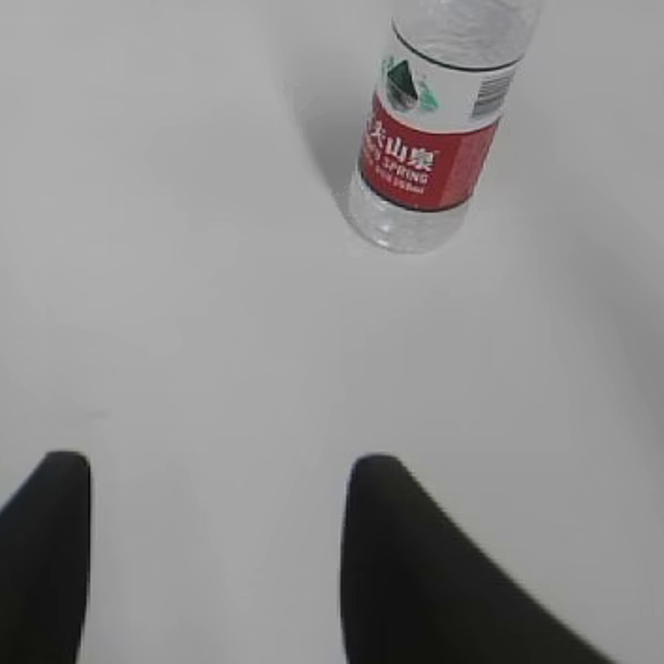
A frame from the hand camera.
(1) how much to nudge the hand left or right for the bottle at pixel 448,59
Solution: right: 9.8 cm
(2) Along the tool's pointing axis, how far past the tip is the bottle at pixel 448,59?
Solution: 29.7 cm
